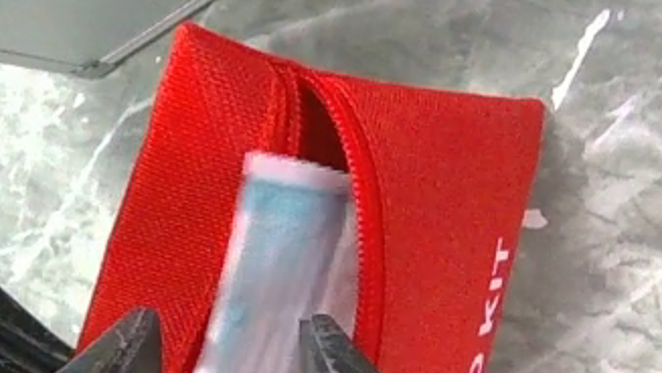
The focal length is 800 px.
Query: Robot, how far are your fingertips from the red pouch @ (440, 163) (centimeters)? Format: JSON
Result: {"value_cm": 6}
